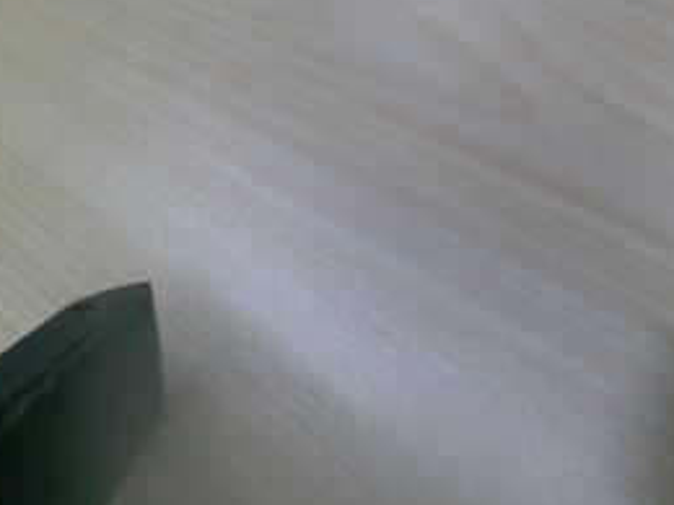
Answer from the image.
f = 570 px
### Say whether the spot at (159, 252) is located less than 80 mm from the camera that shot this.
No.

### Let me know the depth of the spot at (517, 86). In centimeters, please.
12.7 cm.

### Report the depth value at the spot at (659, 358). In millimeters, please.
94 mm.

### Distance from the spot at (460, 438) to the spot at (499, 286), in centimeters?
2.9 cm.

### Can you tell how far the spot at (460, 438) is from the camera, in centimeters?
9.1 cm.

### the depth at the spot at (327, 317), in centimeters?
10.4 cm.

